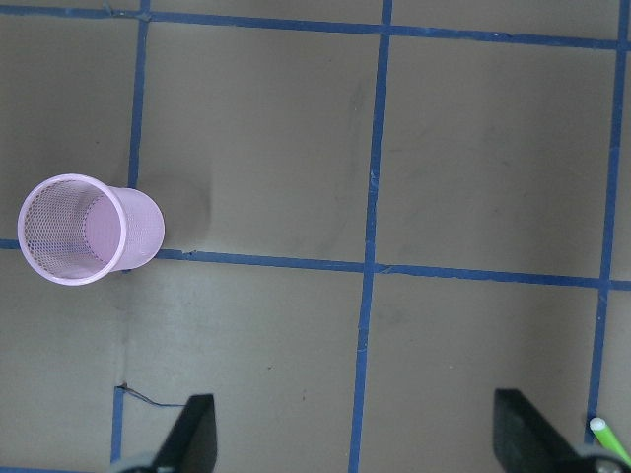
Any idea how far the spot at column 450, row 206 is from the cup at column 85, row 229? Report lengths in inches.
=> Straight-line distance, the spot at column 450, row 206 to the cup at column 85, row 229: 14.6 inches.
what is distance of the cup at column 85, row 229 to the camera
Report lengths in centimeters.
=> Looking through the camera, the cup at column 85, row 229 is about 46.6 centimeters away.
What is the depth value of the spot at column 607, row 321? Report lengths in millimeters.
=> The depth of the spot at column 607, row 321 is 465 millimeters.
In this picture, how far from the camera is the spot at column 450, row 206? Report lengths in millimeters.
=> Along the camera's viewing axis, the spot at column 450, row 206 is 464 millimeters out.
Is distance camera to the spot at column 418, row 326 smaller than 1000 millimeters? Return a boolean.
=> True
